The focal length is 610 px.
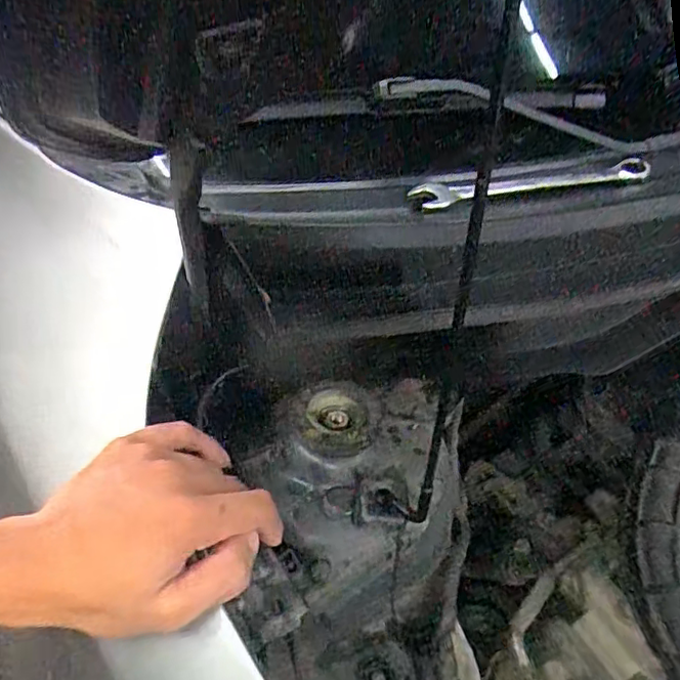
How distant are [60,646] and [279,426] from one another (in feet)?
2.865

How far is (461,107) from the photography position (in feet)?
1.527

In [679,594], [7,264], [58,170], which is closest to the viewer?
[679,594]

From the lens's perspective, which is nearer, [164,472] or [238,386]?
[164,472]

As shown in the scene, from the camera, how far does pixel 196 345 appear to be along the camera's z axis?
448 mm

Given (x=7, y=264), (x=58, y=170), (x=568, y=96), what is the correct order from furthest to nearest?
(x=7, y=264), (x=568, y=96), (x=58, y=170)

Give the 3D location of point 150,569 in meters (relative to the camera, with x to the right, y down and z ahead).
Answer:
(-0.090, 0.109, 0.291)

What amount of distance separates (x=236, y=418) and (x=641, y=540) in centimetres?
30.1

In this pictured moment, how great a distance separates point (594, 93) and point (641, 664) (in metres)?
0.460

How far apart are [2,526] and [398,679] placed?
321 mm

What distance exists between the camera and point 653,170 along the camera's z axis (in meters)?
0.477

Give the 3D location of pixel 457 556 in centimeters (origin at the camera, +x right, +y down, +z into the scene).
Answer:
(10.1, 18.7, 52.9)

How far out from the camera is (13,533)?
12.42 inches

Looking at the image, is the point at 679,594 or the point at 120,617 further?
the point at 679,594

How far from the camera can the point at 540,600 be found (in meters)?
0.492

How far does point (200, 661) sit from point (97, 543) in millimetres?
80

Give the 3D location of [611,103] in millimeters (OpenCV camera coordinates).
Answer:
(229, -198, 515)

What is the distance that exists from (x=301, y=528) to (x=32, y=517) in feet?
0.607

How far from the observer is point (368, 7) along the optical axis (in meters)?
0.332

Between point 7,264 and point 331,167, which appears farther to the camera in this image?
point 7,264

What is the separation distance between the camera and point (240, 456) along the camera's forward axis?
0.465 meters

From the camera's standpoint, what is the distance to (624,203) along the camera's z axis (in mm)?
441

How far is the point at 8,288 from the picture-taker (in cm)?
62.4
